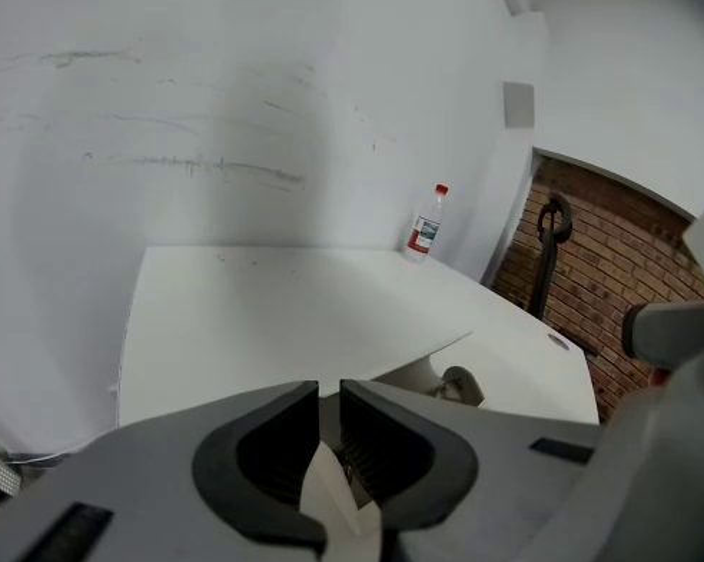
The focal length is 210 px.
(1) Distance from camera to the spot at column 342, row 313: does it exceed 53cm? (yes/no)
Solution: No.
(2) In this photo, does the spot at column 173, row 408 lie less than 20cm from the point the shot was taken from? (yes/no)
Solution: Yes.
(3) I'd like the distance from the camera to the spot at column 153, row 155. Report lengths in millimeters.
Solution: 210mm.
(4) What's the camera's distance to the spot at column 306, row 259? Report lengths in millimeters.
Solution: 412mm.
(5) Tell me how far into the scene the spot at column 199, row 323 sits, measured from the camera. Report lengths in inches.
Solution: 7.5in.
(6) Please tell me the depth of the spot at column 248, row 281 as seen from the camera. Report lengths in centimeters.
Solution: 28.5cm.
